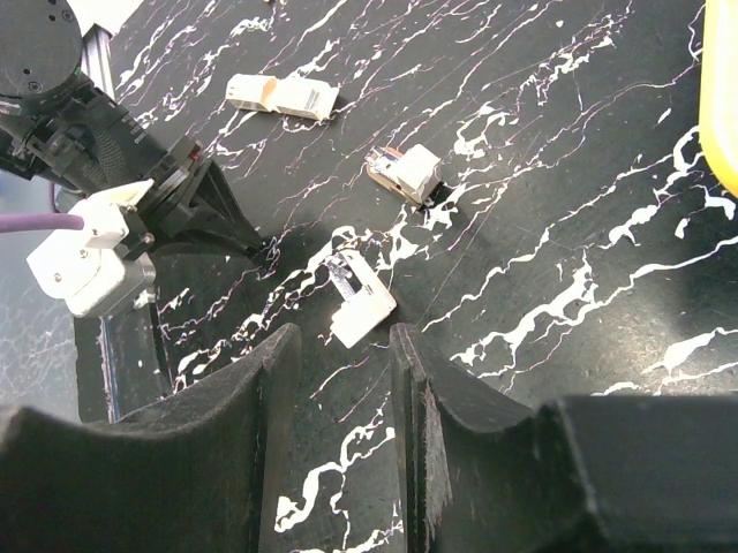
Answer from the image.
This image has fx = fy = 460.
The estimated depth of the spot at pixel <546, 120> from the camera is 29cm.
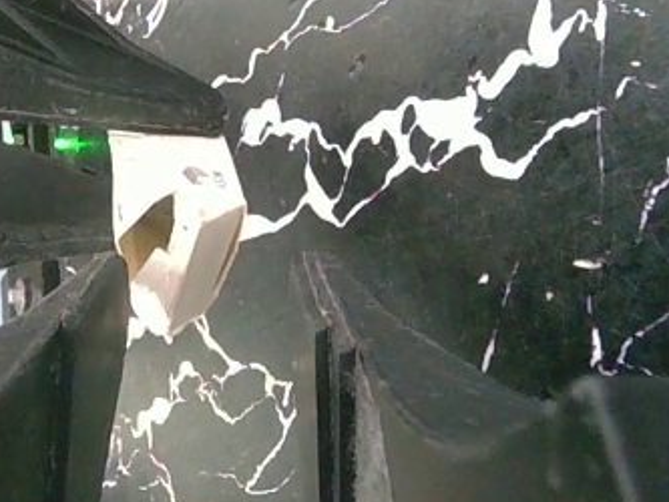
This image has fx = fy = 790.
The estimated depth of the spot at pixel <1, 368> from the camera is 8cm.
